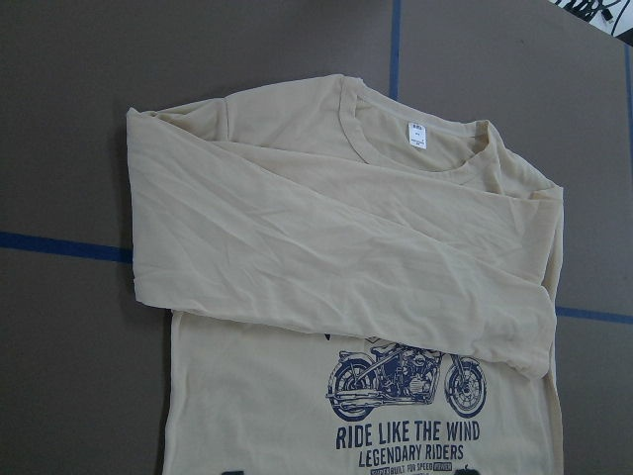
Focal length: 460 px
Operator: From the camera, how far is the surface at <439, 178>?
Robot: About 46.7 centimeters.
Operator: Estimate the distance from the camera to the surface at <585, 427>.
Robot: About 50.8 centimeters.
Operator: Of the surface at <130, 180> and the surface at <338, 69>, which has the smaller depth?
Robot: The surface at <130, 180>.
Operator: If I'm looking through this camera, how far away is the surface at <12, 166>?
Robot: About 30.4 centimeters.
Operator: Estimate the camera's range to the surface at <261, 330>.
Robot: About 36.1 centimeters.
